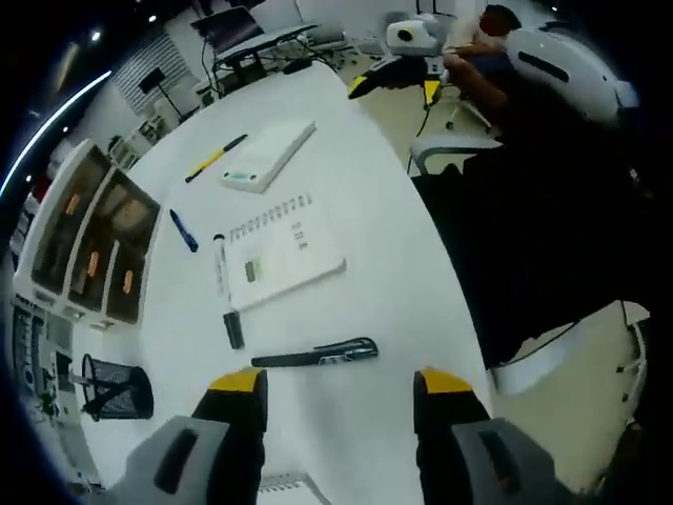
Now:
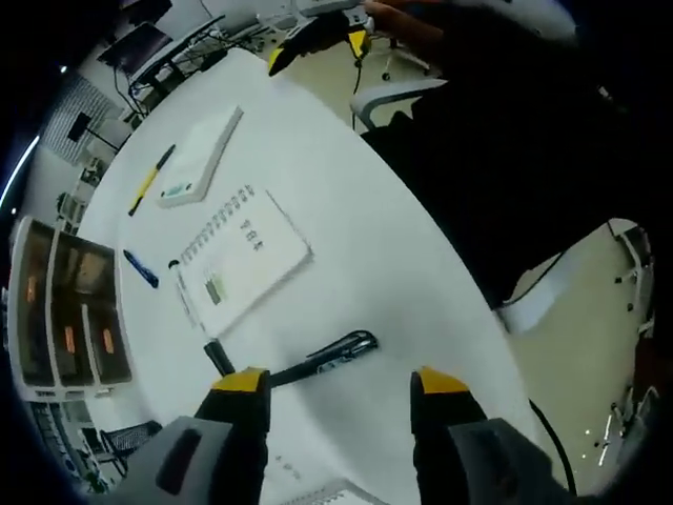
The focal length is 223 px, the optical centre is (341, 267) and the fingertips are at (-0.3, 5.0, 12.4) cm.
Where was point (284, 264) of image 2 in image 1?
[319, 267]
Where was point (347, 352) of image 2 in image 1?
[350, 353]
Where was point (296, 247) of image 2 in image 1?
[332, 257]
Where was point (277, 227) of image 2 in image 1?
[322, 237]
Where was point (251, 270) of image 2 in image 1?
[290, 264]
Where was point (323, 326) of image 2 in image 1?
[336, 326]
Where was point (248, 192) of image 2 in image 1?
[307, 199]
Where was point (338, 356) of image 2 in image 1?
[341, 353]
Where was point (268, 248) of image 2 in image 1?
[310, 251]
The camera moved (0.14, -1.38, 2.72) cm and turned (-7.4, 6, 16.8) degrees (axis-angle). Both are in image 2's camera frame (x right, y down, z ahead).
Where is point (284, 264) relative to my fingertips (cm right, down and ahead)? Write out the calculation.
Match in image 1: (319, 267)
Lens distortion: small
With the camera's turn undone = (319, 267) rotated by (7.4, -6, -16.8) degrees = (292, 248)
Shift in y = 248 - 264 = -16 px
Pixels from centre = 248 - 267 = -19 px
Depth = (focal length · move down - pixels from centre · move ahead) / shift = (223 · (-1.38) - (-19) · 2.72) / (-16) = (-307.74 - (-51.68)) / (-16) = -256.06 / (-16) = 16.0 cm
Right of the camera = (x - centre x) · depth / focal length = (284 - 341) · 16.0 / 223 = -4.1 cm
Down from the camera = (y - centre y) · depth / focal length = (264 - 267) · 16.0 / 223 = -0.2 cm
Offset = (right, down, depth) - fingertips = (-4.1, -0.2, 16.0) - (-0.3, 5.0, 12.4) = (-3.8, -5.2, 3.6) cm
Would the fingertips close on that exact spot? no
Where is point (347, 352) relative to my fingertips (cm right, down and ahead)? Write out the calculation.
Match in image 1: (350, 353)
Lens distortion: small
With the camera's turn undone = (350, 353) rotated by (7.4, -6, -16.8) degrees = (346, 319)
Shift in y = 319 - 352 = -33 px
Pixels from centre = 319 - 267 = 52 px
Depth = (focal length · move down - pixels from centre · move ahead) / shift = (223 · (-1.38) - 52 · 2.72) / (-33) = (-307.74 - 141.44) / (-33) = -449.18 / (-33) = 13.6 cm
Right of the camera ≈ 0.4 cm
Down from the camera ≈ 5.5 cm
Offset = (right, down, depth) - fingertips = (0.4, 5.5, 13.6) - (-0.3, 5.0, 12.4) = (0.7, 0.5, 1.2) cm
Would the fingertips close on that exact spot? maybe
